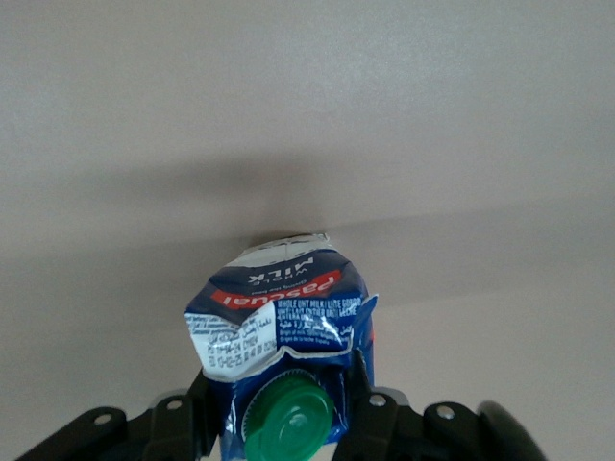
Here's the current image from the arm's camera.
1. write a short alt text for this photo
a blue, white and red carton with a screw cap held between black gripper fingers against a plain pale surface.
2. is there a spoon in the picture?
no, there's no spoon
3. farther from camera: the carton at (278, 297) than the point at (65, 215)?
No.
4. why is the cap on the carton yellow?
it isn't yellow, it's green
